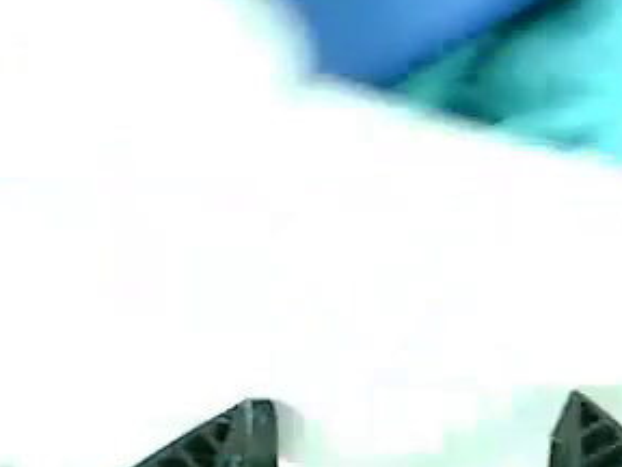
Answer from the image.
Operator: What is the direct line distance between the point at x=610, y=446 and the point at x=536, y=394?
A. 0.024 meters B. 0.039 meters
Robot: B
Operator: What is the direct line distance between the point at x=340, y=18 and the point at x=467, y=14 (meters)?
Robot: 0.019 meters
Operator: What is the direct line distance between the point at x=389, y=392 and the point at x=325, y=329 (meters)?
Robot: 0.014 meters
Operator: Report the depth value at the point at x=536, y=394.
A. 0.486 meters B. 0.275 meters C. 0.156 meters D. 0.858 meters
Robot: C
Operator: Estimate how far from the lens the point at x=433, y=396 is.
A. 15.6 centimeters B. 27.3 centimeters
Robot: A
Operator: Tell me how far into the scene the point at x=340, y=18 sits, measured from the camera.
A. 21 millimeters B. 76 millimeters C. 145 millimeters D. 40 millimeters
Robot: C
